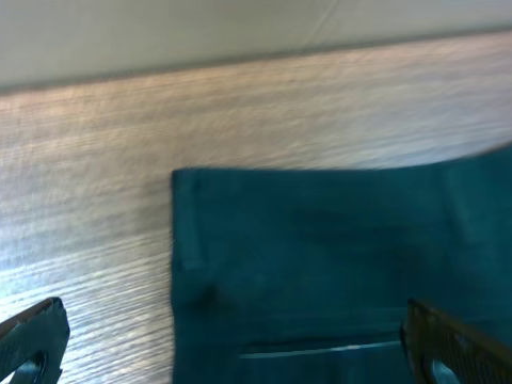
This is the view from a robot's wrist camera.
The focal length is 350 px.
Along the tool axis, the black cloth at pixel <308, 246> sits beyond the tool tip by 9cm.
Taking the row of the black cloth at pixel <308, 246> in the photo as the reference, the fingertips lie below it.
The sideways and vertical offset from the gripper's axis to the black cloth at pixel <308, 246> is 4cm to the right and 4cm down.
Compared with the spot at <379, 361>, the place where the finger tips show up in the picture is higher.
